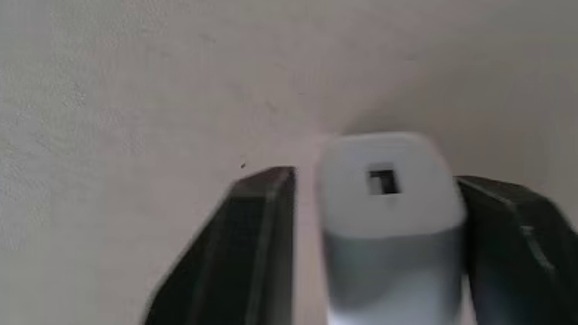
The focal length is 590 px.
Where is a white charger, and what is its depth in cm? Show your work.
Pixel: (388, 265)
Opposite edges: (329, 297), (461, 287)
Apparent size = sqrt((461 - 329)**2 + (297 - 287)**2) = 132 px
Real size ~ 2.1 cm
Distance from the camera = focal length * real size / apparent size = 590 * 2.1 / 132 = 9.4 cm
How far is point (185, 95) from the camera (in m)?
0.113
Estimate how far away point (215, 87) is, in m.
0.113
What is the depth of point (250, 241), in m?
0.072
